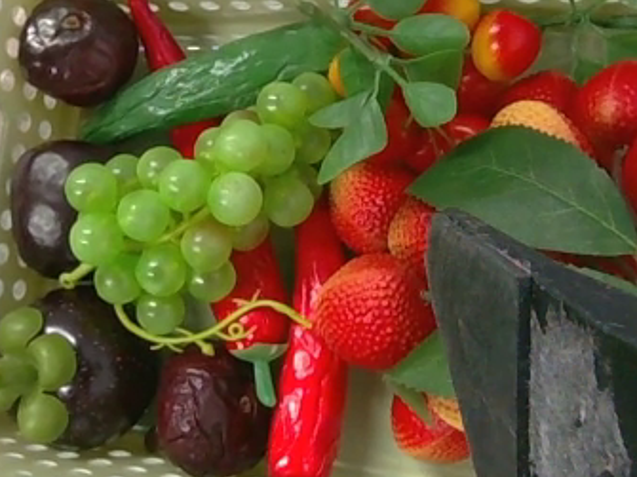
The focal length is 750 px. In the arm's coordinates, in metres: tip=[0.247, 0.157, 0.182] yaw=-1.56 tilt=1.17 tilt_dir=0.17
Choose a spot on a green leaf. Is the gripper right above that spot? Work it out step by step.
Green leaf: at (520, 179)
Where the gripper would land: (337, 261)
Offset right in the picture ≈ 0.058 m
Offset up in the picture ≈ 0.018 m
Picture right, in the arm's axes = (cos(yaw), sin(yaw)) = (cos(-1.56), sin(-1.56)) = (0.011, -1.000)
Picture up, in the arm's axes = (-sin(yaw), cos(yaw)) = (1.000, 0.011)
Move = offset right * picture right + offset up * picture up = 0.058 * (0.011, -1.000) + 0.018 * (1.000, 0.011) = (0.019, -0.058) m
Target = tip + move = (0.247, 0.157) + (0.019, -0.058) = (0.266, 0.099) m
Distance to move = sqrt(0.019^2 + (-0.058)^2) = 0.061 m
Lined up (within 0.02 m)? 0.061 >= 0.02, so no
